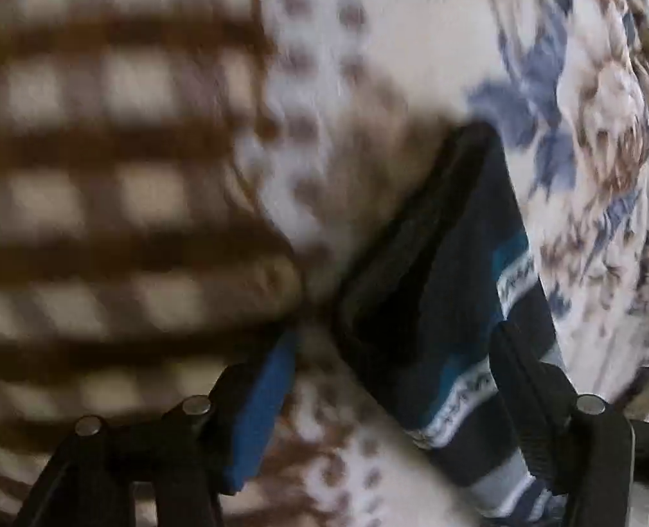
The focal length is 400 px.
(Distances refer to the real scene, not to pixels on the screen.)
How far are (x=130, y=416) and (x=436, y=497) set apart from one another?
7.66 inches

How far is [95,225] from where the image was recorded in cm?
8.8

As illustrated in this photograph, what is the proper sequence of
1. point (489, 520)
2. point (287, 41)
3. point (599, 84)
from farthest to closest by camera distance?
point (489, 520) > point (599, 84) > point (287, 41)

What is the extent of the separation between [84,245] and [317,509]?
5.75 inches

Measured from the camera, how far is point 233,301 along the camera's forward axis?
0.113 m

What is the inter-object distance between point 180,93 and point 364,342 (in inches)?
3.59

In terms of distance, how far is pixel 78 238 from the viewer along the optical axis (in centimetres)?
8.6

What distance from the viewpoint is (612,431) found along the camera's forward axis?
5.7 cm

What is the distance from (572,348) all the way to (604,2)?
277mm

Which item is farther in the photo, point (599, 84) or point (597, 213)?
point (597, 213)

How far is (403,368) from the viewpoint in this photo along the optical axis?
123mm

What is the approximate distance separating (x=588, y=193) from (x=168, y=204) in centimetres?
24.9

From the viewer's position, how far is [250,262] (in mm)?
113

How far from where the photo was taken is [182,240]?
0.101m

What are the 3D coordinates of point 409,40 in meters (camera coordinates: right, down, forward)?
(0.027, -0.076, 0.117)

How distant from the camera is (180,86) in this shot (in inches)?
3.47

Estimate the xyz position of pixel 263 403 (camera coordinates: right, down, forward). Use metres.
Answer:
(-0.016, 0.035, 0.093)

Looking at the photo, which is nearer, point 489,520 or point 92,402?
point 92,402

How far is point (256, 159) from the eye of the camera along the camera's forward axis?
0.105m

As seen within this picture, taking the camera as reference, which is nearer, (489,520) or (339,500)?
(339,500)

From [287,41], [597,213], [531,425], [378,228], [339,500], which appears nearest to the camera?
[531,425]

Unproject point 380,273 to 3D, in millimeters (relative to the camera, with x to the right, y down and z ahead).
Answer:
(17, 3, 124)

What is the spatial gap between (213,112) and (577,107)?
0.208 m
